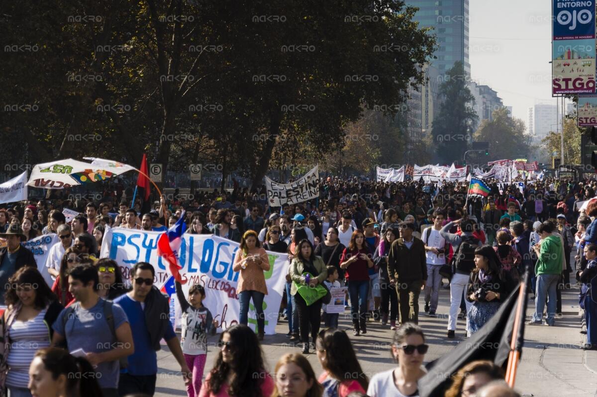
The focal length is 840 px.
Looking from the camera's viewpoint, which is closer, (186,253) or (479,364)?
(479,364)

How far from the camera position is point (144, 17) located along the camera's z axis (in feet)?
98.5

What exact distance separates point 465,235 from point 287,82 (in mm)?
19169

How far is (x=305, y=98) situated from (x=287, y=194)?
31.2 ft

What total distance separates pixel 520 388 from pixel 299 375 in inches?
190

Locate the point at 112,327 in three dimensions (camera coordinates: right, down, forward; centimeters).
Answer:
(-122, 85, 552)

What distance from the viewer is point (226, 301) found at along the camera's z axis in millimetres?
11461

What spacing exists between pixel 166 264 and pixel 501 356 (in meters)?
7.52

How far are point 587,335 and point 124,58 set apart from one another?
25.1 metres

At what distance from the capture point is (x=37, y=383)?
170 inches

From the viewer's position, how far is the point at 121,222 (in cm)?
1385

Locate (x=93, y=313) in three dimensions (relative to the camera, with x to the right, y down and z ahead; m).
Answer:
(-1.35, 0.76, 5.51)

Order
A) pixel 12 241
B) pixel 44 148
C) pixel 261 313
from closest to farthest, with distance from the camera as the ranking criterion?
pixel 12 241 < pixel 261 313 < pixel 44 148

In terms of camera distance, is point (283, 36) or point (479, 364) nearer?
point (479, 364)

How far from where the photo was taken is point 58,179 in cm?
1625

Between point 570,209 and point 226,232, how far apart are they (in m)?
17.2

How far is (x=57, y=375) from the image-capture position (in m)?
4.33

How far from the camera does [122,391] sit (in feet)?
19.6

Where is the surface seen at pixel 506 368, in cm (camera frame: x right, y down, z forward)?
(105, 86, 423)

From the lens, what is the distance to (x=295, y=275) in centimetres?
1058

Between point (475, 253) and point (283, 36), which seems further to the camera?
point (283, 36)

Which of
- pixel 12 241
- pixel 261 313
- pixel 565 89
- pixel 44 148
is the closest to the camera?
pixel 12 241

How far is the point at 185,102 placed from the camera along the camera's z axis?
33594 mm
